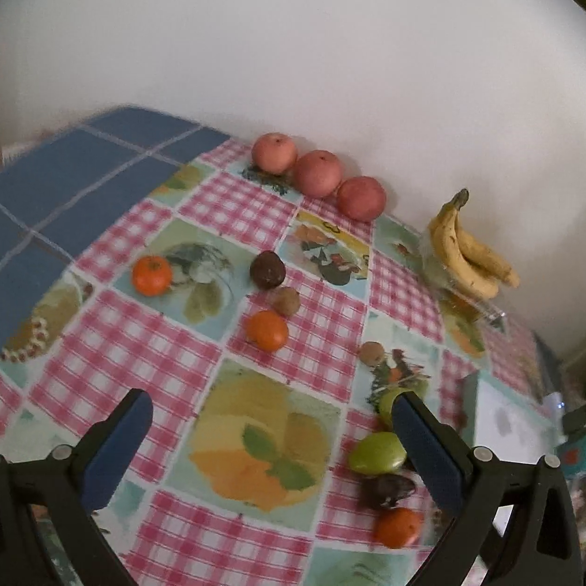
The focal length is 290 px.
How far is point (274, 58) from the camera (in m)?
0.349
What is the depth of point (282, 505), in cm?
17.7
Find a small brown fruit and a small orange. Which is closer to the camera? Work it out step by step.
Small brown fruit: pixel (286, 301), depth ≈ 26.1 cm
Small orange: pixel (151, 271), depth ≈ 22.2 cm
Depths: 22.2 < 26.1
Closer to the camera: small orange
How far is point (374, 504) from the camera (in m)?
0.175
